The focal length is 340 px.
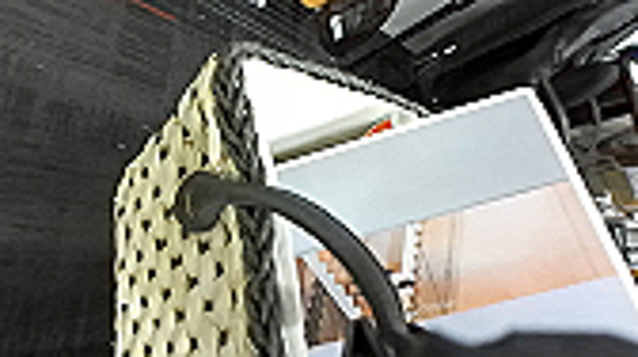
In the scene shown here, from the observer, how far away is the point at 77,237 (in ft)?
1.99

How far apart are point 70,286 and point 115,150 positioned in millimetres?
264

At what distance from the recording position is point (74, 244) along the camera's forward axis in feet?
1.97

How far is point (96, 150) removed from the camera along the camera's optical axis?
0.65 meters

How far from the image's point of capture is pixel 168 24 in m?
0.80

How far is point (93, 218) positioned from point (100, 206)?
2.5 centimetres

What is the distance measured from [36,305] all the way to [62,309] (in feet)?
0.12

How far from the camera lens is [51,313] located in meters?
0.56

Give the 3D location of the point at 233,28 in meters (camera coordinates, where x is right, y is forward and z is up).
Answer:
(-0.222, 0.928, 0.437)

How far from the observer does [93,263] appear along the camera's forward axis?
2.013ft

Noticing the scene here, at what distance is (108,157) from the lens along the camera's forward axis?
26.12 inches

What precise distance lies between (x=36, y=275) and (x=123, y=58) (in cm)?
45.2

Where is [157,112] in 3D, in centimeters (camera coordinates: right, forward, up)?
(-34.5, 74.6, 16.7)

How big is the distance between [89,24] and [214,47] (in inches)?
10.96

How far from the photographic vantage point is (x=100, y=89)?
67.7 centimetres

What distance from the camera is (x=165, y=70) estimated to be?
2.549 feet

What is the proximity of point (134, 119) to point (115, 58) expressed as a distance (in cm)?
13.3

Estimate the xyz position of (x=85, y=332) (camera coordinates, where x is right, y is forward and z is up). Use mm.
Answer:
(-400, 589, -252)
